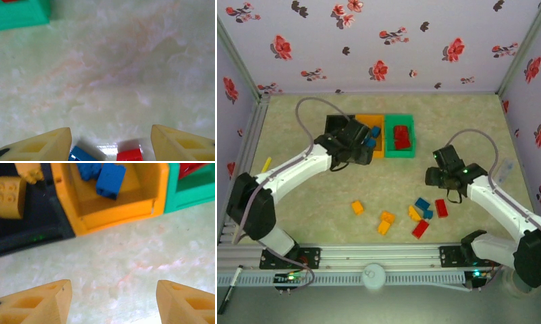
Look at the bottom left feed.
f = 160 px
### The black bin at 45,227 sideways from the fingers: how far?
8.4 cm left

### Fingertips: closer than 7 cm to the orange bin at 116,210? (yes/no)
No

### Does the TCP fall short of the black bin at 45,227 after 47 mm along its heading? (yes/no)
Yes

